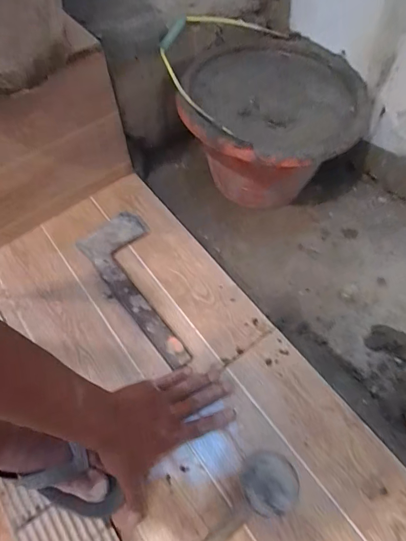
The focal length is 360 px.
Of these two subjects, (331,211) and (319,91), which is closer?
(319,91)

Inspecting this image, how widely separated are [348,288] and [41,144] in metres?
0.544

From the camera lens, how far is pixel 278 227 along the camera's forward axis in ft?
2.195

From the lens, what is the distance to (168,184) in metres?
0.740

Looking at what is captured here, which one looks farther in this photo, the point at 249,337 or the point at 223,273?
the point at 223,273

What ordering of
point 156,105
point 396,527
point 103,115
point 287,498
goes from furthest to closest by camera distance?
point 156,105 → point 103,115 → point 396,527 → point 287,498

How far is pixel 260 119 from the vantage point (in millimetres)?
560

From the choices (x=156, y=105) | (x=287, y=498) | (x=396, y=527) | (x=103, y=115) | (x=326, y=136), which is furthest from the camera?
(x=156, y=105)

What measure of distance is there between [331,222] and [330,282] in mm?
125

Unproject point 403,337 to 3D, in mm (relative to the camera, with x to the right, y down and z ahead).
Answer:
(301, 101, 535)

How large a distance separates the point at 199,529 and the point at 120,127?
61.7 centimetres

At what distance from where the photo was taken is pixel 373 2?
0.515 metres

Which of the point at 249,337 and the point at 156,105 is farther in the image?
the point at 156,105

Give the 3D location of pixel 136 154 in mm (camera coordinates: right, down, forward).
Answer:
(-130, -227, 696)

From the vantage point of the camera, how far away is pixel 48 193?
60.0 cm

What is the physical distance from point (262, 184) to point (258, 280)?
0.165 m

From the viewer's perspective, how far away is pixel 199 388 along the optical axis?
49.0 centimetres

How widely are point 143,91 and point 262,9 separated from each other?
278 millimetres

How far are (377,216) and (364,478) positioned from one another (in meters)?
0.447

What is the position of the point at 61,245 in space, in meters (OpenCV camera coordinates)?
(-0.241, -0.042, 0.608)

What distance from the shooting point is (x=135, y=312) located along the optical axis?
54.1 centimetres

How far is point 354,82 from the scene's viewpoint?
1.864 ft

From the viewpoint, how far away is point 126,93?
1.997 feet
